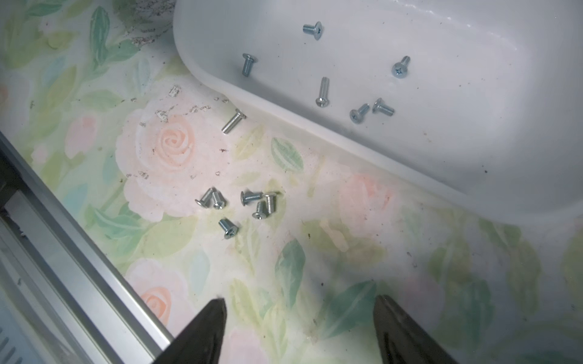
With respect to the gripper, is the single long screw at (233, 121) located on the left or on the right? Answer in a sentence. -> For alignment with the single long screw at (233, 121), the direction of travel is left.
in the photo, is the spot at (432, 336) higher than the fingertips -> No.
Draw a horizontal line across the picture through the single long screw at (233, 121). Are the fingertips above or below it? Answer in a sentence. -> The fingertips appear below the single long screw at (233, 121) in the picture.
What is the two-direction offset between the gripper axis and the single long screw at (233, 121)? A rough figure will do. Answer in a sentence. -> The in-plane displacement from the gripper axis to the single long screw at (233, 121) amounts to 5 centimeters left and 6 centimeters up.
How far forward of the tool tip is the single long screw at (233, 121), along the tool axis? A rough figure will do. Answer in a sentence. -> The forward offset of the single long screw at (233, 121) from the gripper's fingertips along the tool axis is 12 centimeters.
